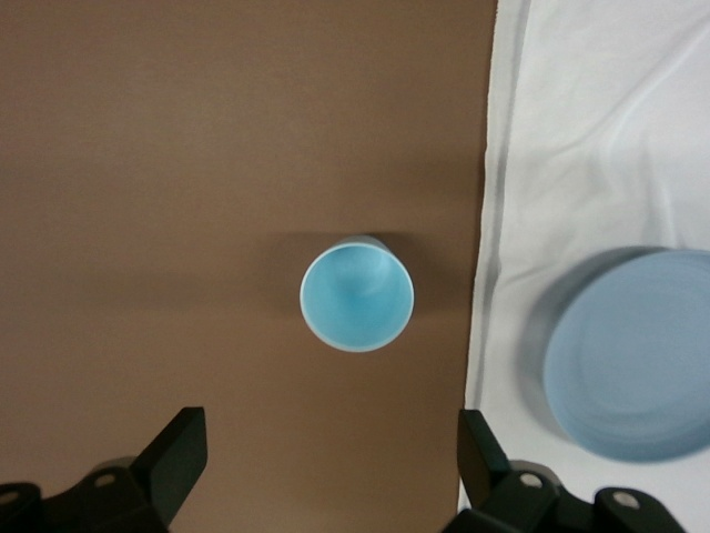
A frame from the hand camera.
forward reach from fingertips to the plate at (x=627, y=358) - 8.3in
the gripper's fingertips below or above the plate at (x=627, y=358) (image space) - below
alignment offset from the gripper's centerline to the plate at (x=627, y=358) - right by 9.8in, then down by 1.3in
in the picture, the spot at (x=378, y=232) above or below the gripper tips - above
